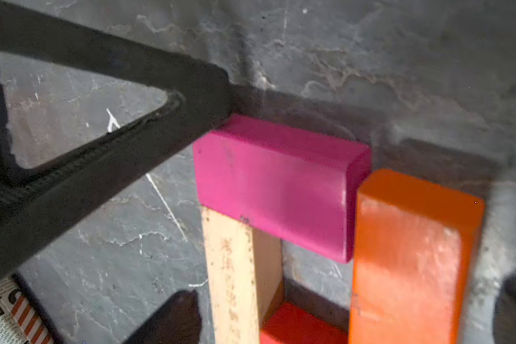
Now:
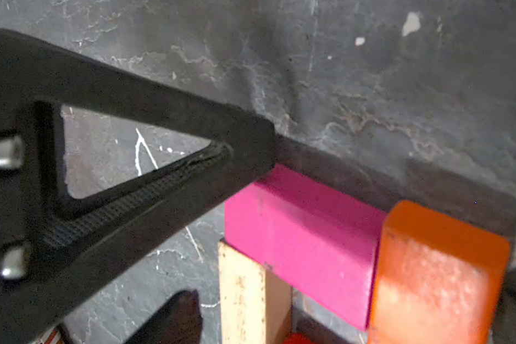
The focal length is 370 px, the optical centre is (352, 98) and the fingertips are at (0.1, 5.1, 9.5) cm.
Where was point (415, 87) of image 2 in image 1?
[396, 33]
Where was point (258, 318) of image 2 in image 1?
[247, 281]
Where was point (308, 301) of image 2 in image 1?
[296, 268]
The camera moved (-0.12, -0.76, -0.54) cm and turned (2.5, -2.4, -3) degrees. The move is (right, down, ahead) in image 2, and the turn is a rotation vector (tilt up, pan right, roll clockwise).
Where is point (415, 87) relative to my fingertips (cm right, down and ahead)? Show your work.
Match in image 1: (396, 33)
Lens distortion: small, but non-square pixels can throw off triangulation
Depth by eye ≈ 9.9 cm
Right of the camera = (x − centre x) × depth ÷ focal length = (415 − 352) × 9.9 ÷ 370 = 1.7 cm
Down from the camera = (y − centre y) × depth ÷ focal length = (87 − 98) × 9.9 ÷ 370 = -0.3 cm
From the fingertips = (right, down, depth) − fingertips = (1.7, -0.3, 9.9) − (0.1, 5.1, 9.5) = (1.6, -5.4, 0.4) cm
Would closing now pinch that exact spot? no
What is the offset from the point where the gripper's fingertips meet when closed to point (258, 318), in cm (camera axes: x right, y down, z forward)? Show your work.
Match in image 1: (247, 281)
Lens distortion: small, but non-square pixels can throw off triangulation
Depth by eye ≈ 12.9 cm
Right of the camera ≈ -3.3 cm
Down from the camera ≈ 7.2 cm
From the fingertips = (right, down, depth) − fingertips = (-3.3, 7.2, 12.9) − (0.1, 5.1, 9.5) = (-3.4, 2.1, 3.4) cm
Would closing now pinch that exact spot? no
